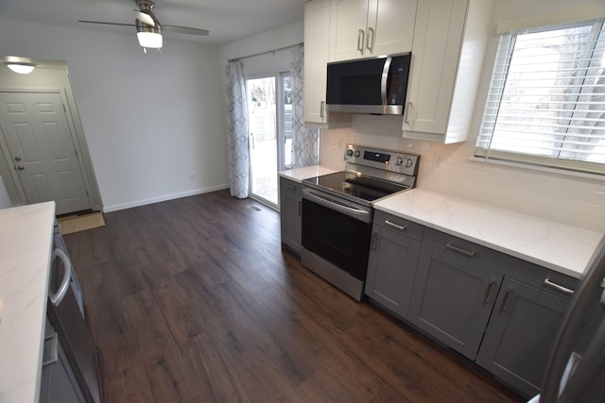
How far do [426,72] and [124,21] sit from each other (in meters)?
3.32

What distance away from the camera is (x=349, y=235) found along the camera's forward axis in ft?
7.41

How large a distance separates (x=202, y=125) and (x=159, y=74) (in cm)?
97

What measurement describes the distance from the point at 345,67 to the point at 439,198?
51.1 inches

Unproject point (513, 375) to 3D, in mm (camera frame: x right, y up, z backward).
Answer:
(1210, -996, -1550)

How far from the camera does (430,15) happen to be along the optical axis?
1722 mm

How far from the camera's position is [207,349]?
192 cm

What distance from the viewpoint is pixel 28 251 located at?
137 centimetres

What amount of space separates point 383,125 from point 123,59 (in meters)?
3.74

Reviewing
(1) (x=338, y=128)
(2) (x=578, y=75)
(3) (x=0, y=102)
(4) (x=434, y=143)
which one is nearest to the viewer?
(2) (x=578, y=75)

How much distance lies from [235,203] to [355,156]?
257 cm

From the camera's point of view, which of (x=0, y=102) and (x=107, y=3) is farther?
(x=0, y=102)

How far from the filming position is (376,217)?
2.02m

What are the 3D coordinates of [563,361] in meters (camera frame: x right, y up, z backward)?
(0.61, -0.37, -0.63)

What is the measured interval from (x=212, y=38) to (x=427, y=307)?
4293 mm

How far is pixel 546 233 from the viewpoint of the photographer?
5.20 feet

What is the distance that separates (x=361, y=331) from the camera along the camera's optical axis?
2068mm

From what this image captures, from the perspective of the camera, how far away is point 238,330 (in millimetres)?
2072

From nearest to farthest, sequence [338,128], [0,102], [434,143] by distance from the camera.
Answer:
1. [434,143]
2. [338,128]
3. [0,102]

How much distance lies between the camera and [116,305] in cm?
232

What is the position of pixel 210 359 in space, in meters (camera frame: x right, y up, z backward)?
(-0.63, -1.08, -1.85)

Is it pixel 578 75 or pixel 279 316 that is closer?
pixel 578 75

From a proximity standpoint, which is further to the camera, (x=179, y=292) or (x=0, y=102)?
(x=0, y=102)
